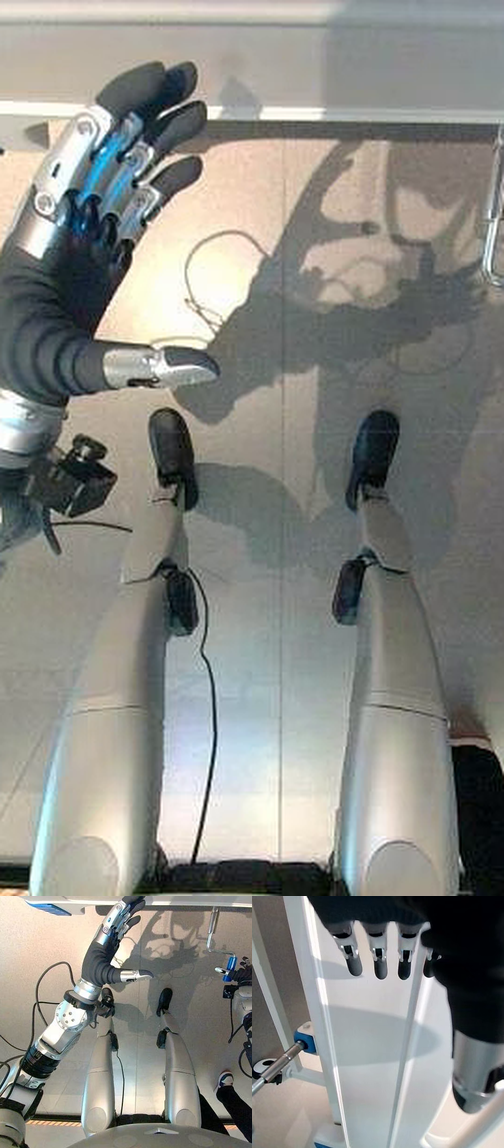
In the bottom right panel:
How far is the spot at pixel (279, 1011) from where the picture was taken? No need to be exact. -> 20 inches
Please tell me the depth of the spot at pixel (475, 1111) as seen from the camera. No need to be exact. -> 3 inches
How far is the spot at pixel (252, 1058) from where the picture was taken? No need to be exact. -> 23 inches
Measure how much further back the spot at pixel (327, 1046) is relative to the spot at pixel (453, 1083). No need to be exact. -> 7 inches
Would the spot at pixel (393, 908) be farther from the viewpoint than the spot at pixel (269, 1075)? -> nope
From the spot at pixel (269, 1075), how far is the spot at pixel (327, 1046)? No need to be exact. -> 4 inches
